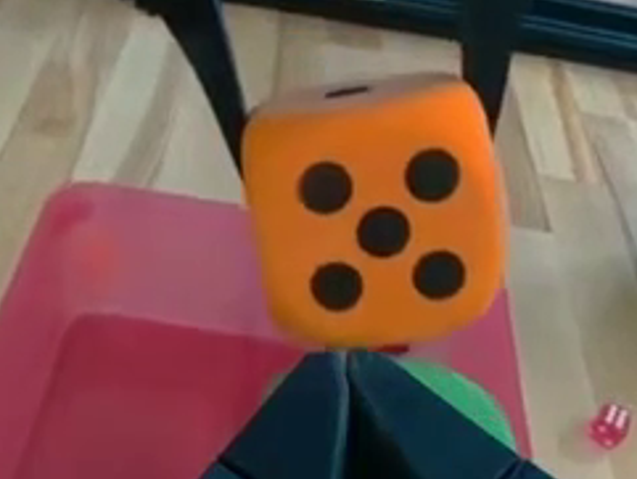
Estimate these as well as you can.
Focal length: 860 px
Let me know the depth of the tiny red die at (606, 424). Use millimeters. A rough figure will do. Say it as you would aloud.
three hundred seventy-eight millimetres

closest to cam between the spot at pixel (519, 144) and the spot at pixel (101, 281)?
the spot at pixel (101, 281)

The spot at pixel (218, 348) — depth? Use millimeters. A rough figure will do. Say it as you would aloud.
three hundred seventy-nine millimetres

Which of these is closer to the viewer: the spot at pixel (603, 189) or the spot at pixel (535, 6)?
the spot at pixel (603, 189)

